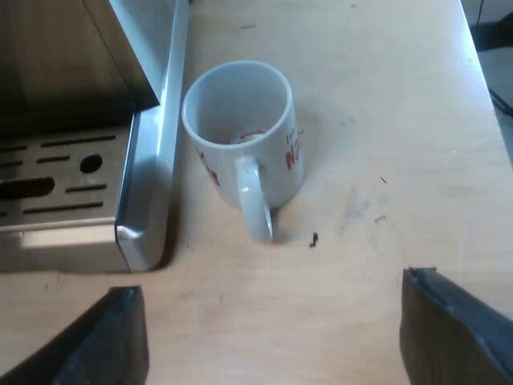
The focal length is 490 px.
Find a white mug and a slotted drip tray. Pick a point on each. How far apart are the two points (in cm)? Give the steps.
White mug: at (237, 110), depth ≈ 40.1 cm
Slotted drip tray: at (61, 178), depth ≈ 39.2 cm
Gap in the image plane ≈ 15.0 cm
Depth gap = 40.1 − 39.2 = 0.9 cm
Distance = √(gap in the image plane² + depth gap²) = √(15.0² + 0.9²) = 15.0 cm
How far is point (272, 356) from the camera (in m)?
0.351
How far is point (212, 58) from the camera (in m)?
0.514
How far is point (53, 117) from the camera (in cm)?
42.7
